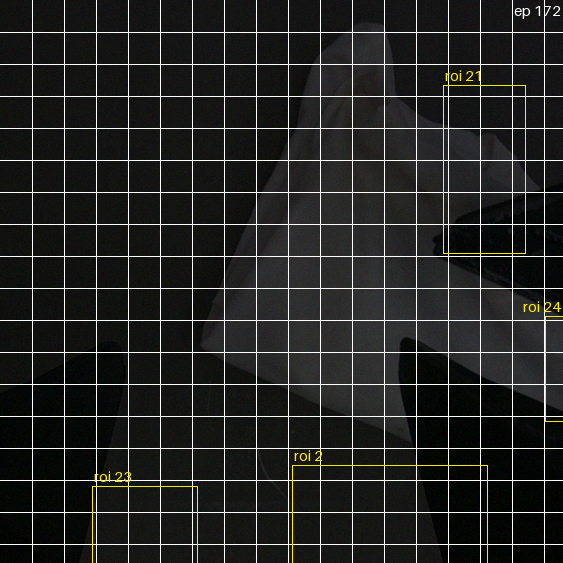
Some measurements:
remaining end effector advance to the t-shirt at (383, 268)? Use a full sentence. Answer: The t-shirt at (383, 268) lies ahead of the gripper tips, along the gripper axis, by 9.7cm.
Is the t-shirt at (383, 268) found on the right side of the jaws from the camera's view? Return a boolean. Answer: true
